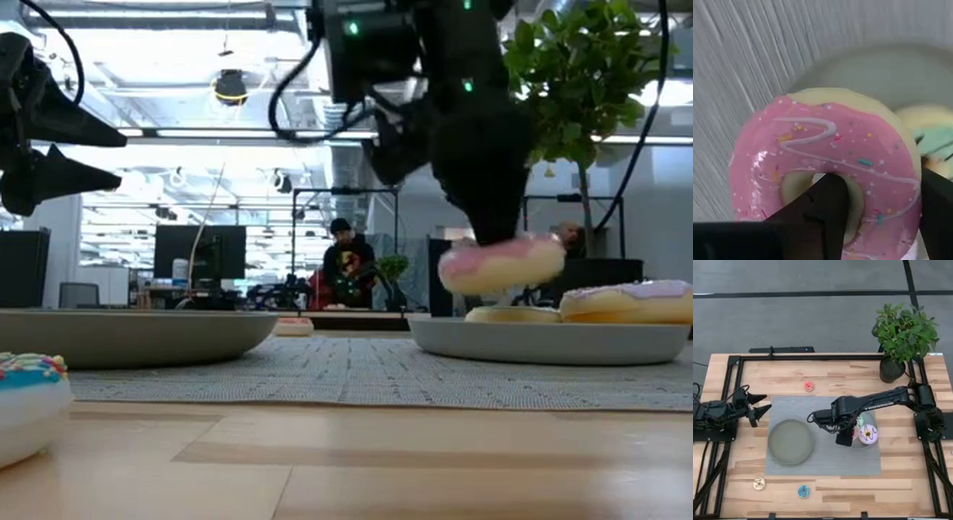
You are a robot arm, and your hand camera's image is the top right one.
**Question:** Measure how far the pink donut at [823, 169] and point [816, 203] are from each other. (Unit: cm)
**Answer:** 1.6 centimetres.

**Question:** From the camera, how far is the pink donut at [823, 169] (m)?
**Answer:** 0.082 metres.

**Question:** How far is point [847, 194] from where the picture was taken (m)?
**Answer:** 0.087 metres.

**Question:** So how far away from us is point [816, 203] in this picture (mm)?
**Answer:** 68 millimetres.

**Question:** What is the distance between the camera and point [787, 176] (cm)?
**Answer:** 8.6 centimetres.

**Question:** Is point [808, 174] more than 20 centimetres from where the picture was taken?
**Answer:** No.

